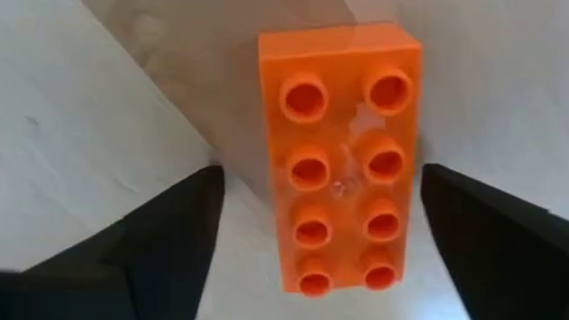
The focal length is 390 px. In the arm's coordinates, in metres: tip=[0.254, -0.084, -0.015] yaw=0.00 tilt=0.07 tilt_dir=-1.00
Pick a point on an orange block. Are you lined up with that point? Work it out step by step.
Orange block: pixel (341, 155)
Spot straight below the gripper: (323, 184)
Error right in the image ≈ 0.000 m
Error up in the image ≈ 0.022 m
Image right, in the arm's axes = (cos(yaw), sin(yaw)) = (cos(0.00), sin(0.00)) = (1.000, 0.000)
Image up, in the arm's axes = (-sin(yaw), cos(yaw)) = (0.000, 1.000)
Move = error right · image right + error up · image up = 0.000 · (1.000, 0.000) + 0.022 · (0.000, 1.000) = (0.000, 0.022) m
Target = tip + move = (0.254, -0.084) + (0.000, 0.022) = (0.254, -0.062) m
Distance to move = √(0.000² + 0.022²) = 0.022 m
Lined up (within 0.02 m)? 0.022 ≥ 0.02, so no
